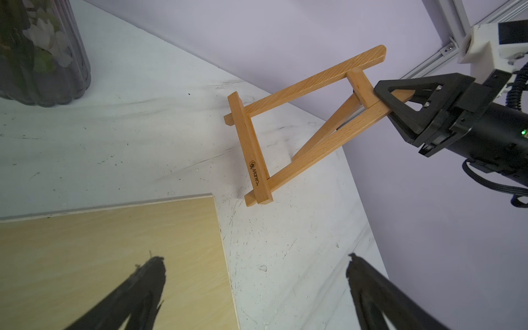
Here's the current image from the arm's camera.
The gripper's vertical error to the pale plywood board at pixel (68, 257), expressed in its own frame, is 8.0 cm down.
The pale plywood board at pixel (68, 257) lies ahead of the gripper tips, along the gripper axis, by 6.7 cm.
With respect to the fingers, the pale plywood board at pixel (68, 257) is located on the left.
